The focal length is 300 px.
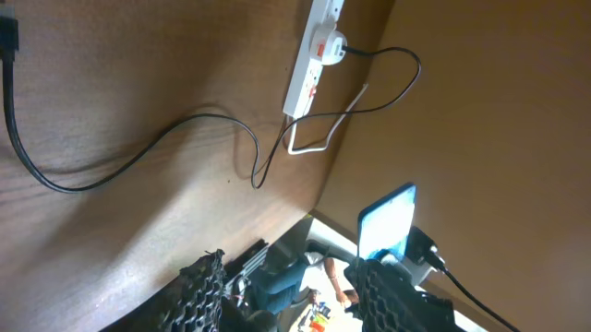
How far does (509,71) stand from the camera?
661 millimetres

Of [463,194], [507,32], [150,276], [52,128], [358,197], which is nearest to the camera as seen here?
[52,128]

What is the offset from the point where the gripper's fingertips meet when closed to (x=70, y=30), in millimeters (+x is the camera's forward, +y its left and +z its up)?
(112, 156, 129)

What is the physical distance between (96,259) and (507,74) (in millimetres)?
829

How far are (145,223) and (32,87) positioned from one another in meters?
0.198

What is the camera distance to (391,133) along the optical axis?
83.0 centimetres

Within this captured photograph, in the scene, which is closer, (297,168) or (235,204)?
(235,204)

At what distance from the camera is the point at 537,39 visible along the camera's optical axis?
2.056 feet

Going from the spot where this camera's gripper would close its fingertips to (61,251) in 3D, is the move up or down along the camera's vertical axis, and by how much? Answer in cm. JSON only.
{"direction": "down", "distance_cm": 4.6}

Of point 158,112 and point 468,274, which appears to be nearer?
point 158,112

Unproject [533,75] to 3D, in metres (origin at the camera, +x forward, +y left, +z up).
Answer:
(0.642, -0.514, 0.198)

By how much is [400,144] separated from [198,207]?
590 millimetres

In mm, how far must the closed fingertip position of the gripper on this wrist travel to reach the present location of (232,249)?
540

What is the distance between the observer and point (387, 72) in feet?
2.634

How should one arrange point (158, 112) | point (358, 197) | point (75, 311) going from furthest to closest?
1. point (358, 197)
2. point (75, 311)
3. point (158, 112)

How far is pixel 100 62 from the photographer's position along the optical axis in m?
0.232

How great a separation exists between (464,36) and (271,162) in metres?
0.544

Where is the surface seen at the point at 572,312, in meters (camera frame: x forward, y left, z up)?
(0.707, -0.658, -0.346)

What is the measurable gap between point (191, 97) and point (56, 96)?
12.9 centimetres

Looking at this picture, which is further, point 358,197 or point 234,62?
point 358,197

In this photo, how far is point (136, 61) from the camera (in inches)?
10.09

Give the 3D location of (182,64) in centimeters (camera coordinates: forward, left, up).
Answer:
(29.8, 11.3, 10.3)

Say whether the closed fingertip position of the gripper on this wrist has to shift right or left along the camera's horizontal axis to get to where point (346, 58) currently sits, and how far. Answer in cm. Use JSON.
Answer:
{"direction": "right", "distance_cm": 11.2}

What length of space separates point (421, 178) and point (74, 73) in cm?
78.7

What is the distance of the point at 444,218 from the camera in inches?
31.80

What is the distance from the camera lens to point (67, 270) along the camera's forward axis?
0.968 ft

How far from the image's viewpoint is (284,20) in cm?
40.7
